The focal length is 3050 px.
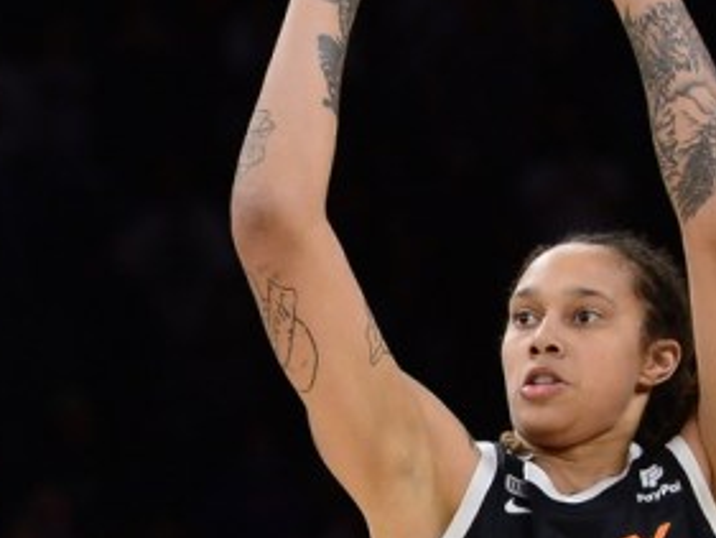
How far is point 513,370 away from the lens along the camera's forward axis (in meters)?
4.99

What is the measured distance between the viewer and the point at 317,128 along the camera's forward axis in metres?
4.93

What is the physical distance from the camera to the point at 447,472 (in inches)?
195

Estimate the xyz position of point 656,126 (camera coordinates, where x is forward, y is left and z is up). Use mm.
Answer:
(5052, -495, 237)

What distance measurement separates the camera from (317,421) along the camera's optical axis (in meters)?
4.92

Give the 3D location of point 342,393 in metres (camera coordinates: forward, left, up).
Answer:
(4.86, 0.02, -0.20)

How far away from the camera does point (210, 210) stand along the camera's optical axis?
17.1 metres

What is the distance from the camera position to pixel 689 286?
507 cm

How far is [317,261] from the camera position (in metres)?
4.87

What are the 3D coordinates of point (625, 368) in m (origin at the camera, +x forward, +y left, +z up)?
(5.03, -0.44, -0.16)

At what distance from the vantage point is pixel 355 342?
4880mm

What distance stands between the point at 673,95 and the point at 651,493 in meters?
0.67

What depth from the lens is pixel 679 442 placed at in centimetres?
512
